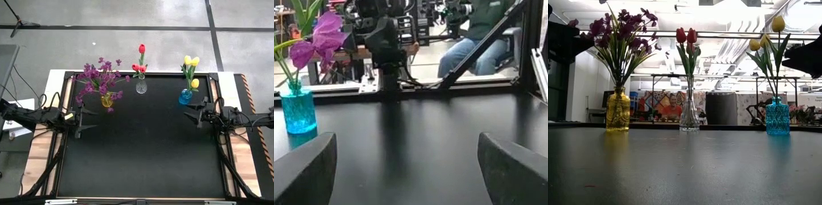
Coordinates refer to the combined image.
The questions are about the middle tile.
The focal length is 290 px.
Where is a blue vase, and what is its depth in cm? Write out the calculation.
Position in the image: (298, 109)
Edge pixels: (293, 79), (302, 133)
Span in pixels = sqrt((302 - 293)**2 + (133 - 79)**2) = 55 px
Actual span ~ 11.4 cm
Depth = focal length * actual span / span in pixels = 290 * 11.4 / 55 = 60.1 cm
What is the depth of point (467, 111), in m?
0.656
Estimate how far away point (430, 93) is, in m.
0.777
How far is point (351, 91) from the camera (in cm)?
81.0
